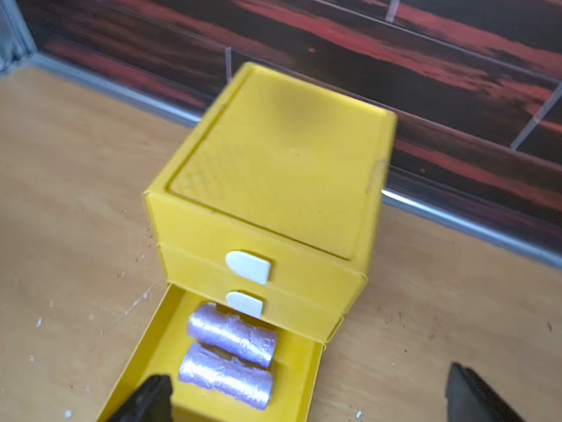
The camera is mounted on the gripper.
Query: Determine whether the yellow drawer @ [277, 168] is positioned to the right of the gripper in the frame. (yes/no)
Result: no
